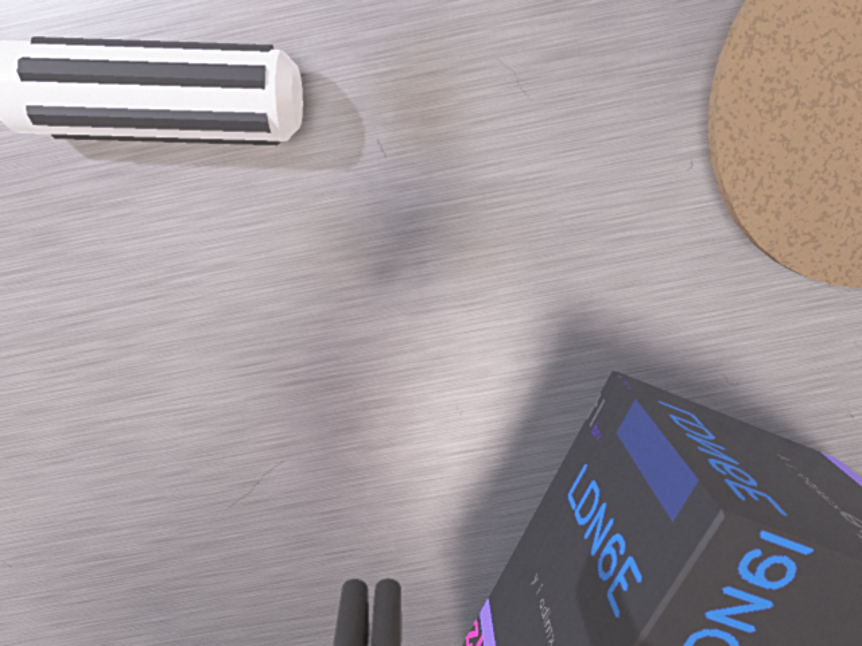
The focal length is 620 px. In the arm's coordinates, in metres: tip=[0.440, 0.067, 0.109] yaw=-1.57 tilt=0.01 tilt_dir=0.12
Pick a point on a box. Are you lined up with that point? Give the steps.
Box: at (683, 537)
Where the gripper would land: (393, 371)
Gap right in the picture ≈ 0.058 m
Gap up in the picture ≈ -0.009 m
Picture right, in the arm's axes = (cos(yaw), sin(yaw)) = (cos(-1.57), sin(-1.57)) = (0.001, -1.000)
Picture up, in the arm's axes = (-sin(yaw), cos(yaw)) = (1.000, 0.001)
Move = gap right · picture right + gap up · picture up = 0.058 · (0.001, -1.000) + (-0.009) · (1.000, 0.001) = (-0.009, -0.058) m
Goal = tip + move = (0.440, 0.067) + (-0.009, -0.058) = (0.431, 0.009) m
Length of the move = √((-0.009)² + (-0.058)²) = 0.059 m
Lined up (within 0.02 m)? 0.059 ≥ 0.02, so no
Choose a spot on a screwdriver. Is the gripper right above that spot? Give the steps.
Screwdriver: at (150, 90)
Where the gripper would land: (393, 371)
Gap right in the picture ≈ -0.049 m
Gap up in the picture ≈ 0.072 m
Picture right, in the arm's axes = (cos(yaw), sin(yaw)) = (cos(-1.57), sin(-1.57)) = (0.001, -1.000)
Picture up, in the arm's axes = (-sin(yaw), cos(yaw)) = (1.000, 0.001)
Move = gap right · picture right + gap up · picture up = -0.049 · (0.001, -1.000) + 0.072 · (1.000, 0.001) = (0.072, 0.049) m
Goal = tip + move = (0.440, 0.067) + (0.072, 0.049) = (0.512, 0.116) m
Length of the move = √(0.072² + 0.049²) = 0.087 m
Lined up (within 0.02 m)? 0.087 ≥ 0.02, so no
